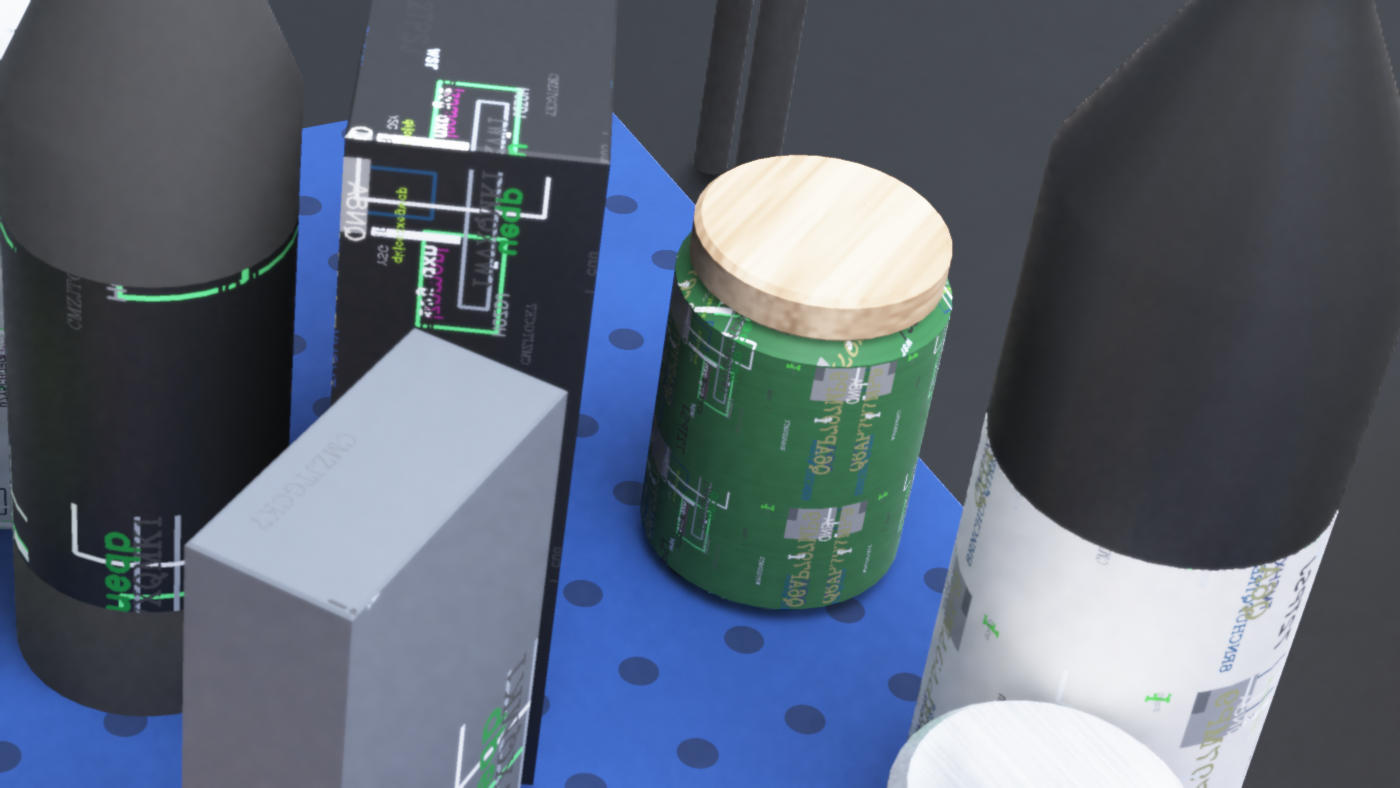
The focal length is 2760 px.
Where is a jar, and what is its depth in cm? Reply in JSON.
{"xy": [795, 381], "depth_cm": 78.2}
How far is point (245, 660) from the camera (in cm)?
57.7
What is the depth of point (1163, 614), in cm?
65.0
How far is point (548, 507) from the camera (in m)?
0.639
